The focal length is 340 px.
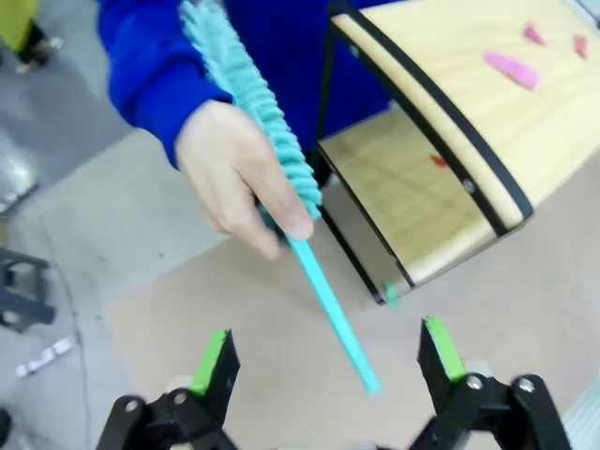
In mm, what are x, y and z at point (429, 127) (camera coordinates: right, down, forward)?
(83, -67, 204)

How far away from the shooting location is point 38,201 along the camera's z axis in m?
1.502

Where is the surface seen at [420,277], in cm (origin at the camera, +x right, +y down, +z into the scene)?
(12.7, 5.1, 35.0)

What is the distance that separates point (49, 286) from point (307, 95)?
159.6 centimetres

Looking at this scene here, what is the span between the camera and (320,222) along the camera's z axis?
53.8cm

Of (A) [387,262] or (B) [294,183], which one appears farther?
(A) [387,262]

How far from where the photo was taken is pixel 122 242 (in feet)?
4.727

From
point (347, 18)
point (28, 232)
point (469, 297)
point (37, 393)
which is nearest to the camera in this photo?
point (347, 18)

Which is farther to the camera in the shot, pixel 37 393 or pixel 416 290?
pixel 37 393

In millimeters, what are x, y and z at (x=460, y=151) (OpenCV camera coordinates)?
(99, -50, 195)

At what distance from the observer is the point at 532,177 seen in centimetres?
19.1

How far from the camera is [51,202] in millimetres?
1502

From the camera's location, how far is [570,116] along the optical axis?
0.212 meters

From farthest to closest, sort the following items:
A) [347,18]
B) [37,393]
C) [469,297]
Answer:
[37,393]
[469,297]
[347,18]

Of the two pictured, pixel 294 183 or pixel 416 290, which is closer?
pixel 294 183

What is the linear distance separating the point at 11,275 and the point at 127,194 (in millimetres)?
809

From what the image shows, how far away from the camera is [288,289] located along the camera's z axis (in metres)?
0.502

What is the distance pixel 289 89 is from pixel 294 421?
515mm

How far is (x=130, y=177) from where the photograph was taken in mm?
1545

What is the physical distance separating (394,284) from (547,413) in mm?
447

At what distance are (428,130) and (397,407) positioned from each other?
408 mm

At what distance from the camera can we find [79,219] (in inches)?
57.94

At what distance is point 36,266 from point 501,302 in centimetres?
184.7
